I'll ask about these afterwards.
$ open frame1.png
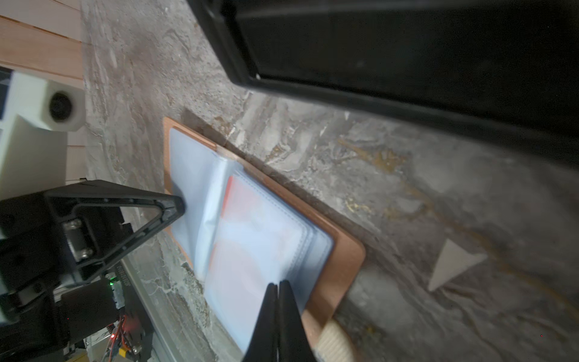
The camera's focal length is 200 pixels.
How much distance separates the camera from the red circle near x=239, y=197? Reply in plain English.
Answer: From the lens, the red circle near x=239, y=197 is about 11.7 centimeters away.
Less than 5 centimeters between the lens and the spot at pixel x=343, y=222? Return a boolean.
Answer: False
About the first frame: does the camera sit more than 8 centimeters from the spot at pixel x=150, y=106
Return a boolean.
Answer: True
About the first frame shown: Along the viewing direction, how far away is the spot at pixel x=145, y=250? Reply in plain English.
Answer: The spot at pixel x=145, y=250 has a depth from the camera of 24.6 centimeters.
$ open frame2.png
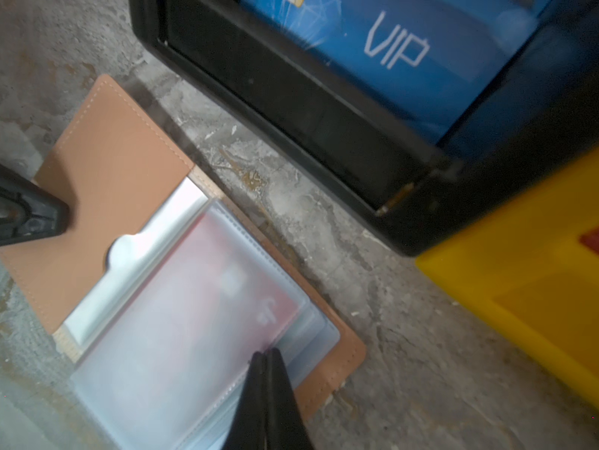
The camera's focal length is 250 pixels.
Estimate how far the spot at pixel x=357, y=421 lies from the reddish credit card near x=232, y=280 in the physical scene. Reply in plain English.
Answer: The spot at pixel x=357, y=421 lies at a distance from the reddish credit card near x=232, y=280 of about 7.3 centimeters.
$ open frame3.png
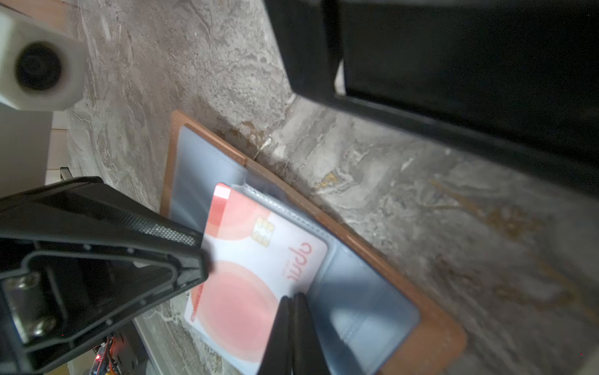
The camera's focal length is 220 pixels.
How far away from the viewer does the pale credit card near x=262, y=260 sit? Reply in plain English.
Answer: Measured from the camera, the pale credit card near x=262, y=260 is 10.0 centimeters away.
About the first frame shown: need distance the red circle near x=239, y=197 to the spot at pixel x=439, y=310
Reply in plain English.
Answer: The 3D distance between the red circle near x=239, y=197 and the spot at pixel x=439, y=310 comes to 9.7 centimeters.
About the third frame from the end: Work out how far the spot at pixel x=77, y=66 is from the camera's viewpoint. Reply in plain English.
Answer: Measured from the camera, the spot at pixel x=77, y=66 is 40.8 centimeters away.
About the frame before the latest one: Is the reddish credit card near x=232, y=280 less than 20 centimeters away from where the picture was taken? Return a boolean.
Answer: True
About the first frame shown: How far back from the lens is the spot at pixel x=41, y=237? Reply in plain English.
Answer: Measured from the camera, the spot at pixel x=41, y=237 is 13.1 centimeters away.
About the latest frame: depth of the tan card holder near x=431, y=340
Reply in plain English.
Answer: Along the camera's viewing axis, the tan card holder near x=431, y=340 is 7.5 centimeters out.
